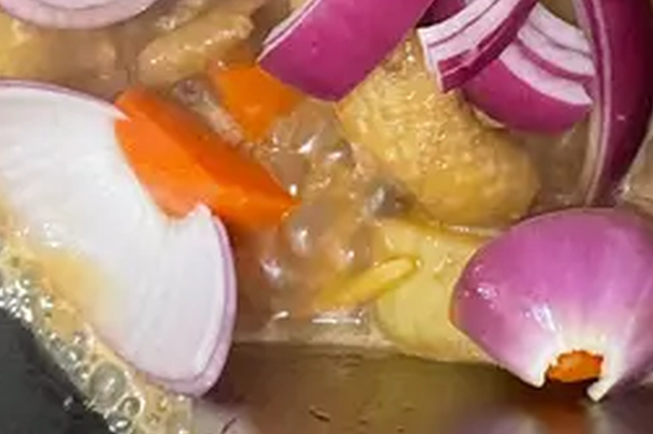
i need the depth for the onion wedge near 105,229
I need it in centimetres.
about 44 centimetres
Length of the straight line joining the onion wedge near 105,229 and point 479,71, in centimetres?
about 8 centimetres
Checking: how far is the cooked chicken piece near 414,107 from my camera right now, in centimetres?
about 43 centimetres
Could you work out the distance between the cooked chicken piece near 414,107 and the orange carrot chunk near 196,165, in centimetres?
about 4 centimetres
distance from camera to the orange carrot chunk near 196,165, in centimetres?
about 44 centimetres
